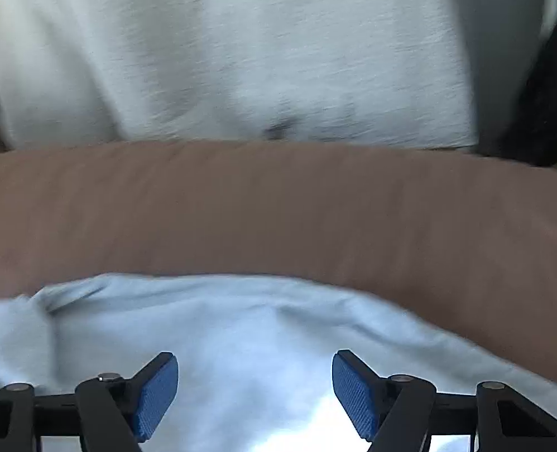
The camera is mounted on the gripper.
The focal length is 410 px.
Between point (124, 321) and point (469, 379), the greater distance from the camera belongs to point (124, 321).
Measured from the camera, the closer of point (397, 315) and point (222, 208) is point (397, 315).
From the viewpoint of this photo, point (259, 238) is 0.302 m away.
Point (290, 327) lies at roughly 0.235 m from the camera.
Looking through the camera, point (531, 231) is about 0.257 m away.
